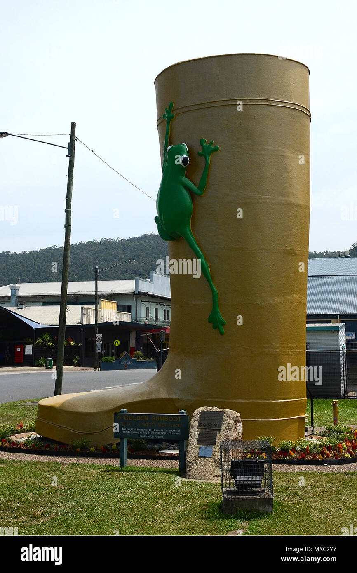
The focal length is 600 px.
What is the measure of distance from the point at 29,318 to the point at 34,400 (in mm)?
30502

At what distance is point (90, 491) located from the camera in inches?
338

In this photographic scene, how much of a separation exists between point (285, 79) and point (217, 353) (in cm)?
566

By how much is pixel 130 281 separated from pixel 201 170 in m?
54.5

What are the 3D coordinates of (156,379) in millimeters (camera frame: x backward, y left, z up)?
(-12516, 461, -1953)

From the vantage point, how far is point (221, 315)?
11742 mm

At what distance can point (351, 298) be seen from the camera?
41875 millimetres

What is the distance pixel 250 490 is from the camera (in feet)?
24.8

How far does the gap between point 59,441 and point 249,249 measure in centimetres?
568

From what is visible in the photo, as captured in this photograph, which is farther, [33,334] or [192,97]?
[33,334]

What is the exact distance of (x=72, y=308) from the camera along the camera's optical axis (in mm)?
55875

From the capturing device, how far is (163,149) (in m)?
12.9

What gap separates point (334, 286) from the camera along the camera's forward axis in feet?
141

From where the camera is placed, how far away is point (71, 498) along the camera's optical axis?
325 inches

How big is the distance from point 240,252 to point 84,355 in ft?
129

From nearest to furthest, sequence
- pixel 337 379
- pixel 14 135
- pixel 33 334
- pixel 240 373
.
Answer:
pixel 240 373
pixel 14 135
pixel 337 379
pixel 33 334

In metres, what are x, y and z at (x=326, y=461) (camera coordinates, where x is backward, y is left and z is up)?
(-10.40, -2.57, -3.05)

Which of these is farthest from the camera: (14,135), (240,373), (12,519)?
(14,135)

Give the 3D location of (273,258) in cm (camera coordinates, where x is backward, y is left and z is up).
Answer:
(-1180, -187, 55)

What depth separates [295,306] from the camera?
39.5ft

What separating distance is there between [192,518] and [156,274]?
5741cm

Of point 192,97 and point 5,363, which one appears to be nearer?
point 192,97
